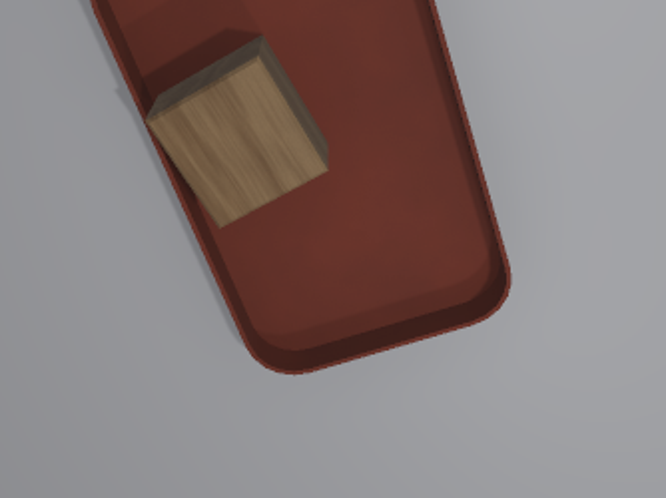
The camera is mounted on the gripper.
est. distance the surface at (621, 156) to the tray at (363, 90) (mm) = 113
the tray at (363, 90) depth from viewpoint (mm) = 382
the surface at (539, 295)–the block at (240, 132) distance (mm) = 162
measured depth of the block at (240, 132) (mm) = 354
